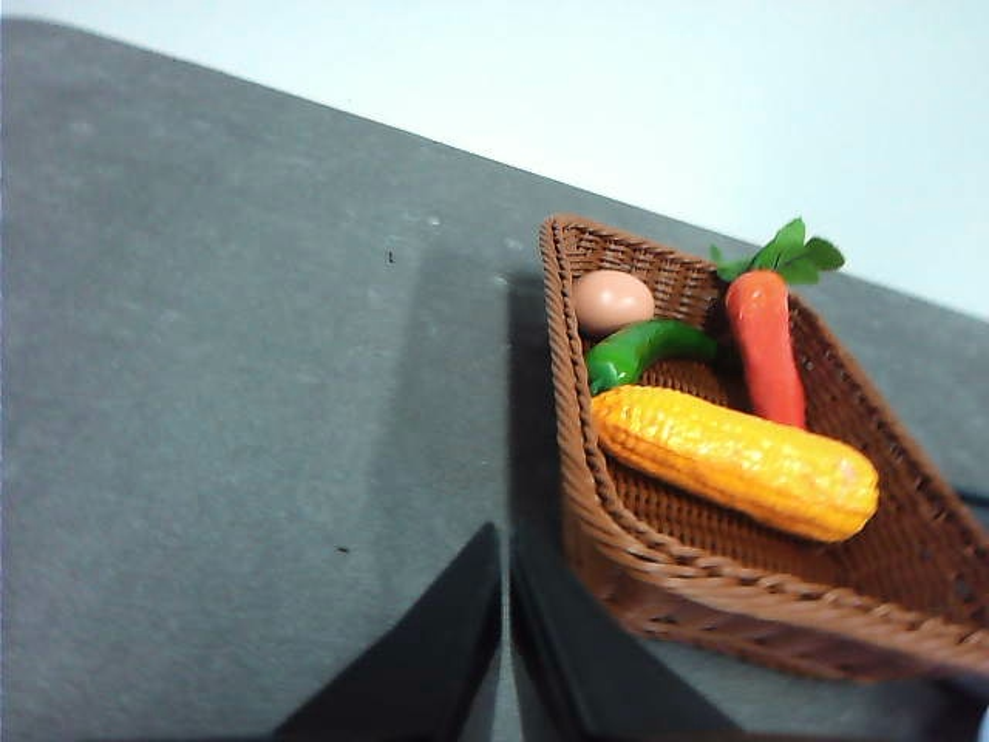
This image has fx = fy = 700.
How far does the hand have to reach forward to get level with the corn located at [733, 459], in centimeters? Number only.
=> 17.3
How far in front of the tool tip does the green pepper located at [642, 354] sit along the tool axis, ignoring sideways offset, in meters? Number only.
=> 0.260
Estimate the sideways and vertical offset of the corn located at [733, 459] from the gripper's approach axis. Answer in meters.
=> 0.099 right, 0.074 down
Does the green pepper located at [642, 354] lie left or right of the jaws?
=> right
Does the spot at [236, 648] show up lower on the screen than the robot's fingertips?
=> yes
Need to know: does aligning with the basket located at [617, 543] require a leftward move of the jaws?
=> no
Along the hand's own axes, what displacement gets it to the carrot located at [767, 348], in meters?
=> 0.154 right, 0.062 down, 0.291 forward
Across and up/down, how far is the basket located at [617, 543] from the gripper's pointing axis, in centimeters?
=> 3.4 right, 5.6 down
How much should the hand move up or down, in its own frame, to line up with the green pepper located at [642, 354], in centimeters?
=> 5.5 down
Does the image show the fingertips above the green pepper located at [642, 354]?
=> no
